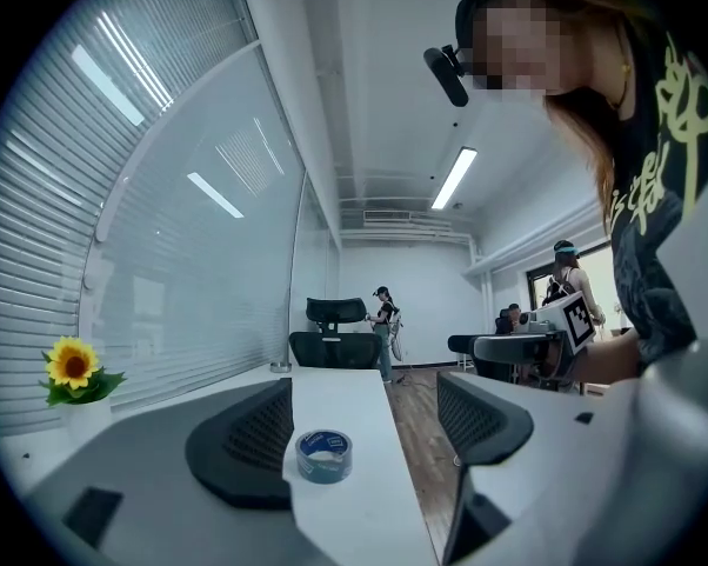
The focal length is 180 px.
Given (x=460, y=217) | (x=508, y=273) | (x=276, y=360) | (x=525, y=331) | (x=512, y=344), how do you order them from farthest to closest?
(x=460, y=217) → (x=508, y=273) → (x=276, y=360) → (x=525, y=331) → (x=512, y=344)

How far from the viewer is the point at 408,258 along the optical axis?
3.81 meters

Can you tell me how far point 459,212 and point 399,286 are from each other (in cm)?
220.0

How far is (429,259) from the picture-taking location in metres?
3.77

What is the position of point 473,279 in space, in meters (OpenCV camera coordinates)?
(2.751, -0.089, 3.595)

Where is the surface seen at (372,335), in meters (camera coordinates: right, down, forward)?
(0.096, 0.284, 0.918)

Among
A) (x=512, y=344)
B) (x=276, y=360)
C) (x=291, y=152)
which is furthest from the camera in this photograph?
(x=291, y=152)

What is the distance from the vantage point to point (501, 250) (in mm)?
2347

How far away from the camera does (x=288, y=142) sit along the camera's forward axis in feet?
3.68

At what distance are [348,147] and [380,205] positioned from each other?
4.710 feet

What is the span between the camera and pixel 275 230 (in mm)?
1077

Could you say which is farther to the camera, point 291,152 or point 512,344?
point 291,152

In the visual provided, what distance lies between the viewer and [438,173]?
265.1 centimetres

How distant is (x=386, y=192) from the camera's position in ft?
10.81

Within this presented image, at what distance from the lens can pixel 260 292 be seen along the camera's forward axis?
923 mm

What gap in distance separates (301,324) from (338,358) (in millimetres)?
702

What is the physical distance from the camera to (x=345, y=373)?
0.81m

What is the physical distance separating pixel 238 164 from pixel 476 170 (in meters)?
3.31

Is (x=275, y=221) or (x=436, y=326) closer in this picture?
(x=275, y=221)

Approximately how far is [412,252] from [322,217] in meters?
2.31

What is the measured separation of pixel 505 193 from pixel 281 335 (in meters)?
4.25

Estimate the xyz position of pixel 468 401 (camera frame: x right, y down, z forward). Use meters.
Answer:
(0.048, 0.050, 0.057)

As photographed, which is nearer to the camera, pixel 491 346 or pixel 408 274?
pixel 491 346
